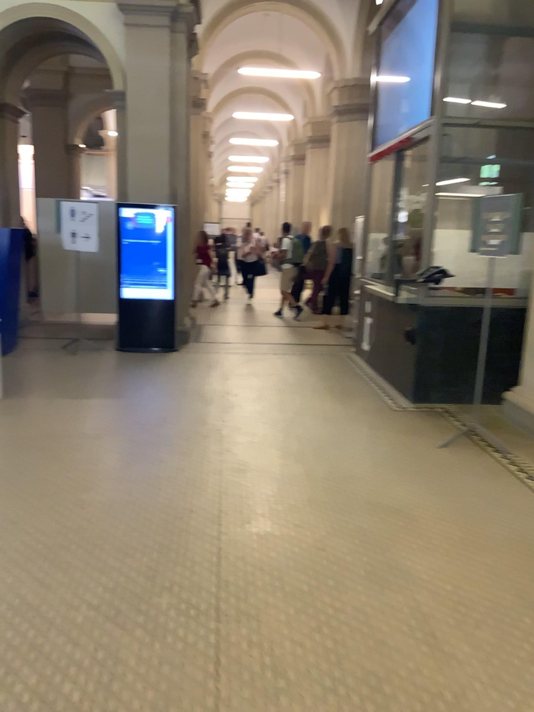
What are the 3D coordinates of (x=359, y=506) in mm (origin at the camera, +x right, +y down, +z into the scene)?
(519, 883, 3322)

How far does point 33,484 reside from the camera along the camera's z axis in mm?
3438

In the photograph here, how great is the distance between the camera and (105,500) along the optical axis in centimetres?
327

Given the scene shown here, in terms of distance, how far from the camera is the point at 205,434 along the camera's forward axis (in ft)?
14.5

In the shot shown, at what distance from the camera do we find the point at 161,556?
2734 mm

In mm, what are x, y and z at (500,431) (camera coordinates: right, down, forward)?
(1819, 643, 4609)

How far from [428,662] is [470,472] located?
6.22ft

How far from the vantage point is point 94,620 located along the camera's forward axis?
2275 mm

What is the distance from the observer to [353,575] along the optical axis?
2637 millimetres

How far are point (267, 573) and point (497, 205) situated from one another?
9.75 feet

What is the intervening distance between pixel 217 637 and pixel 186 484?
1374 millimetres

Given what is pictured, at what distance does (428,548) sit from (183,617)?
126 cm

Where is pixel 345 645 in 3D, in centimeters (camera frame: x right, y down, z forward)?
(29, 109, 219)

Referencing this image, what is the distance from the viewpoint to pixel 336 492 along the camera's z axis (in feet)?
11.5

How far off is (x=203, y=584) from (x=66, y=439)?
6.62 feet

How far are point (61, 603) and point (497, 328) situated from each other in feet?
11.8

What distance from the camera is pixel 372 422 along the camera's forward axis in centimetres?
484

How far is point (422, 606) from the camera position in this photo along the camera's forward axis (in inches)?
95.8
